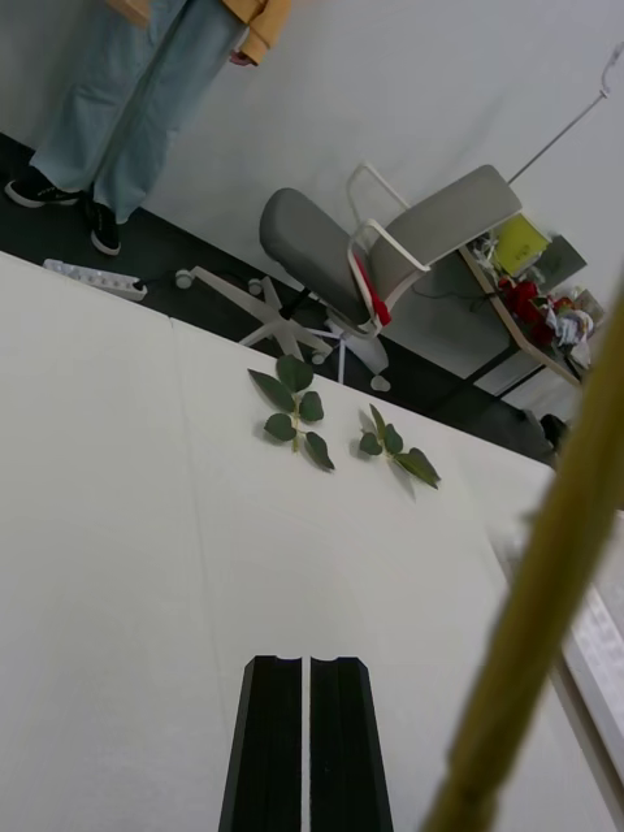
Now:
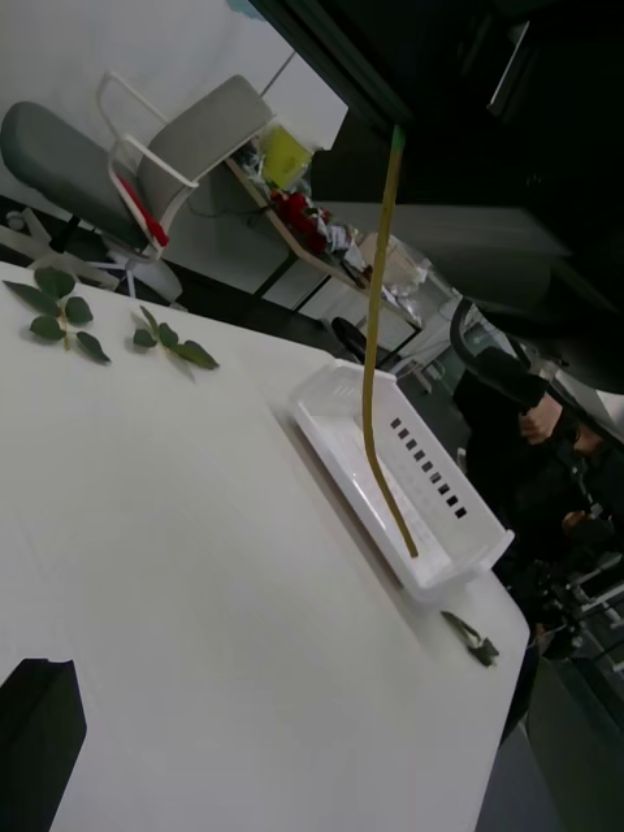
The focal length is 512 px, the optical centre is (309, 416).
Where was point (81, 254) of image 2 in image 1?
[302, 320]
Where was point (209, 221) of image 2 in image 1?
[427, 300]
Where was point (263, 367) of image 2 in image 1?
[484, 483]
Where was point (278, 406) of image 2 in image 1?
[498, 536]
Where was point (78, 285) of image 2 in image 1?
[315, 377]
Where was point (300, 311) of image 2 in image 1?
[504, 398]
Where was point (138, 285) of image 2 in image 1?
[348, 354]
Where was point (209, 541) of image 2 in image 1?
[413, 725]
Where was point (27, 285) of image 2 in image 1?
[269, 375]
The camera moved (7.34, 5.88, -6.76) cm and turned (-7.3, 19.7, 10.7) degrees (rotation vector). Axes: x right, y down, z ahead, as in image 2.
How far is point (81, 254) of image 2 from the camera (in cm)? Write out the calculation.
In image 1: (302, 320)
Lens distortion: small
With the camera's turn undone = (302, 320) rotated by (7.3, -19.7, -10.7) degrees = (88, 261)
Parallax in x = 88 - 81 = 7 px, too small to triangulate
Depth by eye ≈ 210.2 cm
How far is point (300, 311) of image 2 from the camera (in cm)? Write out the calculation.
In image 1: (504, 398)
Lens distortion: small
With the camera's turn undone = (504, 398) rotated by (7.3, -19.7, -10.7) degrees = (309, 317)
Parallax in x = 309 - 300 = 9 px, too small to triangulate
Depth by eye ≈ 400.5 cm
